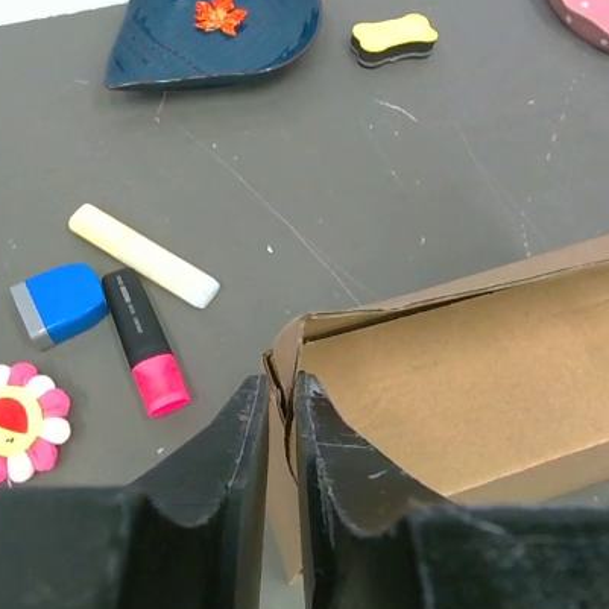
sideways alignment to the marker located at (155,371) = Left: 3 inches.
fingertip plane to the marker located at (155,371) = 5 inches.
left or right the box located at (536,378) = Right.
the blue eraser from gripper fingertips = 10 inches.
fingertips → the flower toy located at (11,429) = 10 inches.
